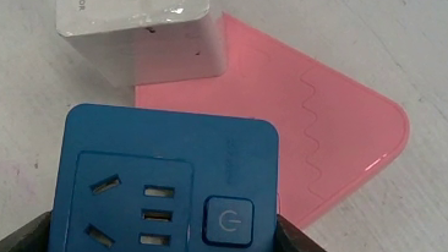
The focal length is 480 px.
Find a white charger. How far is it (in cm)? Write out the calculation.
Location: (135, 11)
Opposite edges: (56, 28), (212, 9)
Size in pixels = √((212 − 56)² + (28 − 9)²) = 157 px
Real size ≈ 5.4 cm
Distance from the camera = focal length × real size ÷ size in pixels = 480 × 5.4 ÷ 157 = 16.5 cm
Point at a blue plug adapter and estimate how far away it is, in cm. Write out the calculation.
Location: (164, 214)
Opposite edges: (53, 213), (274, 231)
Size in pixels = √((274 − 53)² + (231 − 213)²) = 222 px
Real size ≈ 5.7 cm
Distance from the camera = focal length × real size ÷ size in pixels = 480 × 5.7 ÷ 222 = 12.3 cm
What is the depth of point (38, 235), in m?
0.124
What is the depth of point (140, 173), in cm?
12.6
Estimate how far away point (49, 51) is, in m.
0.251
